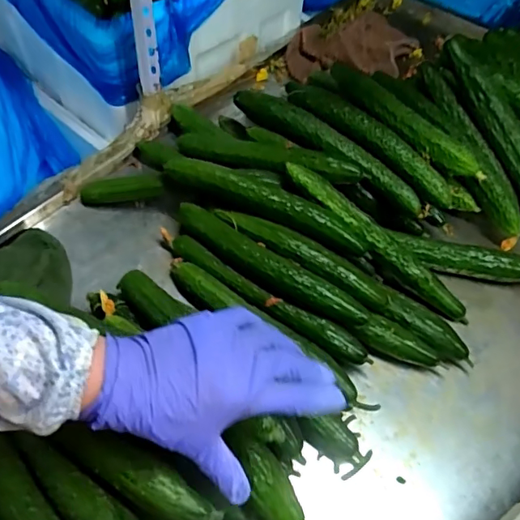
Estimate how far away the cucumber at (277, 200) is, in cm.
55.6
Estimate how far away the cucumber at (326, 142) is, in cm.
60.4
